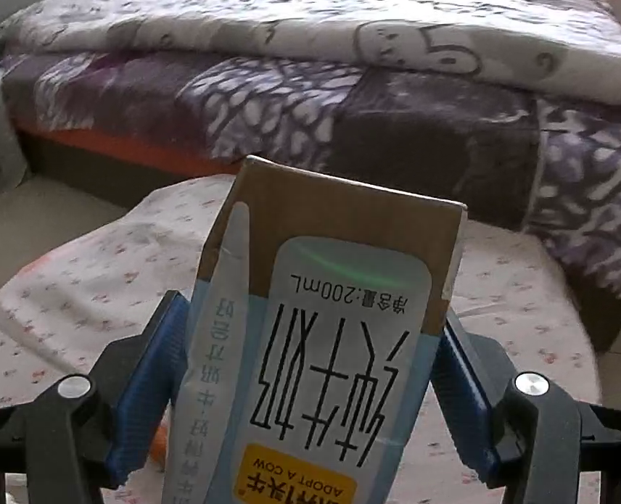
Could you estimate how far the spot at <366, 478> is from the camera (inches)?
About 3.3 inches from the camera.
Check whether the spot at <132, 148> lies at a greater depth than the spot at <369, 463>.
yes
Which one is more distant from the lens: the spot at <3, 0> or the spot at <598, 54>?
That's the spot at <3, 0>.
